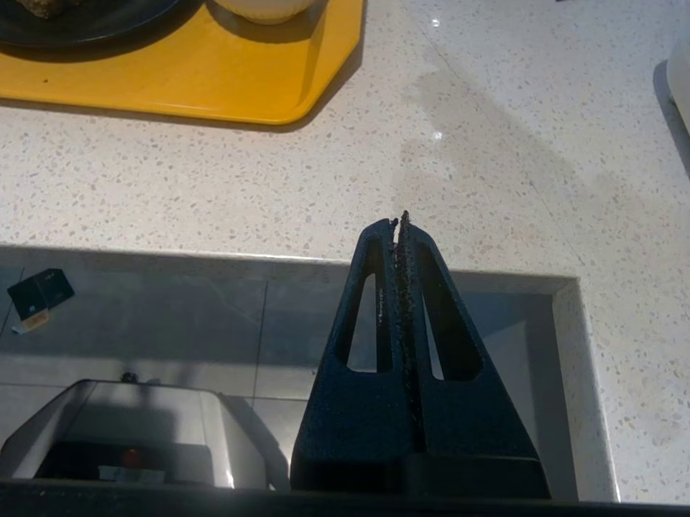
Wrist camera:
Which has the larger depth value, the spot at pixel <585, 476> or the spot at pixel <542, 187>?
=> The spot at pixel <542, 187>
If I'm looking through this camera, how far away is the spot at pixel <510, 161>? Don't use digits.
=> Thirty-two centimetres
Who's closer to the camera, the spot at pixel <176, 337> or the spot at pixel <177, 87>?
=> The spot at pixel <177, 87>
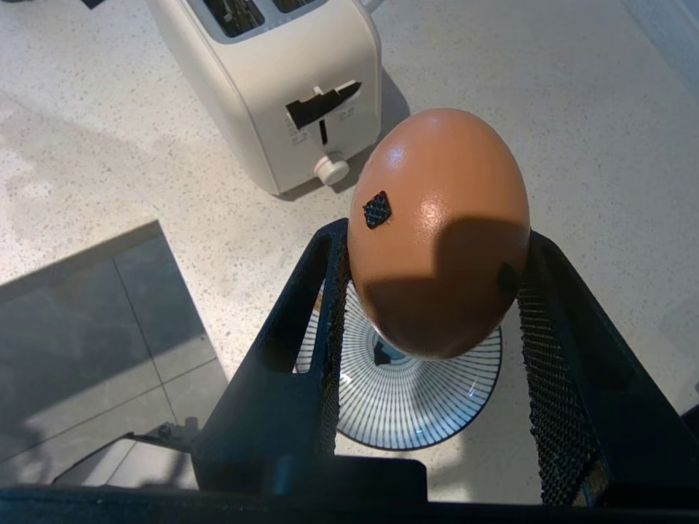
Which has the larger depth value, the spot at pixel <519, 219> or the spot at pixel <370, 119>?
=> The spot at pixel <370, 119>
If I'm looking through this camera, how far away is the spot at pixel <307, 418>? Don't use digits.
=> Eight centimetres
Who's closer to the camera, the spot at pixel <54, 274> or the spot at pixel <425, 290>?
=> The spot at pixel <425, 290>
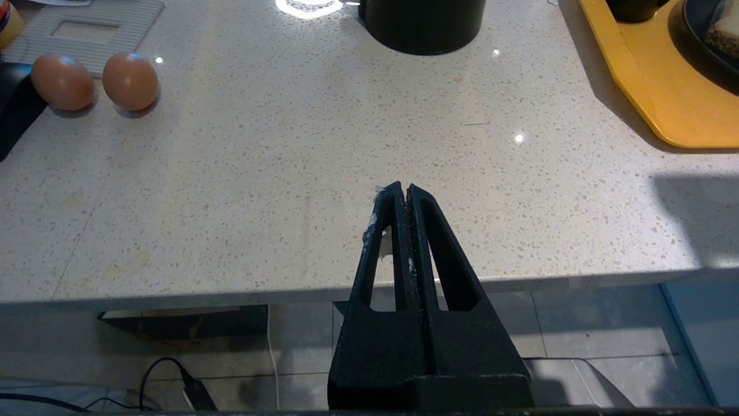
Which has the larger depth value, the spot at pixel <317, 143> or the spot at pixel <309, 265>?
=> The spot at pixel <317, 143>
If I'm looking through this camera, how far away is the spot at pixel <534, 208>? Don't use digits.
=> Thirty-one centimetres
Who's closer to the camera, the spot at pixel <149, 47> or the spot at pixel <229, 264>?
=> The spot at pixel <229, 264>
